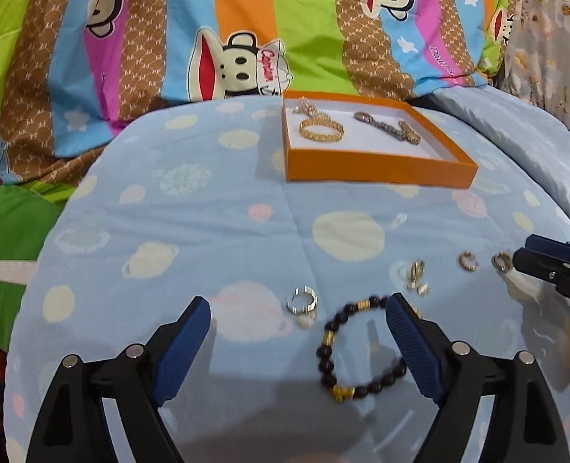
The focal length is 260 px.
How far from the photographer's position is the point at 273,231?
187 mm

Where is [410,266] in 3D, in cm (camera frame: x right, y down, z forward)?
(8.8, 2.5, 16.5)

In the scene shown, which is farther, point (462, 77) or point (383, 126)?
point (462, 77)

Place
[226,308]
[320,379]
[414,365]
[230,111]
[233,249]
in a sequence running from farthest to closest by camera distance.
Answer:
1. [230,111]
2. [233,249]
3. [226,308]
4. [320,379]
5. [414,365]

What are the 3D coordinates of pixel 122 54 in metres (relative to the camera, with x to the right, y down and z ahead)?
(-0.366, -0.386, 0.381)

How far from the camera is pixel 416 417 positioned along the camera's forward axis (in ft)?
0.314

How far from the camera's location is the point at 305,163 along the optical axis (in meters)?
0.212

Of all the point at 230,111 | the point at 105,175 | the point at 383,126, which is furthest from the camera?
the point at 230,111

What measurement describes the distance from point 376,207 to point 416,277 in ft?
0.240

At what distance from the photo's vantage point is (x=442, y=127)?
0.370 m

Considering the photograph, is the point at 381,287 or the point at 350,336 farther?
the point at 381,287

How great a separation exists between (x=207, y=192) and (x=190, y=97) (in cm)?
33.0

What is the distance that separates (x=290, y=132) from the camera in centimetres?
29.8

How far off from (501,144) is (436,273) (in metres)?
0.391

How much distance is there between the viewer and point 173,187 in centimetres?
22.3

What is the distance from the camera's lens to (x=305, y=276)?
161 mm

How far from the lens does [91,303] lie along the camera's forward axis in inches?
5.36

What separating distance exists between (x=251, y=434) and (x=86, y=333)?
120 millimetres

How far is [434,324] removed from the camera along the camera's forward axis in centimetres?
8.1

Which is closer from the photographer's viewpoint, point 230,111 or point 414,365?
point 414,365

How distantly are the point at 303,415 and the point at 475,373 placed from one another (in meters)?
0.084

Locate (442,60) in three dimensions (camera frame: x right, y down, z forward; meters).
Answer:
(0.451, -0.495, 0.517)
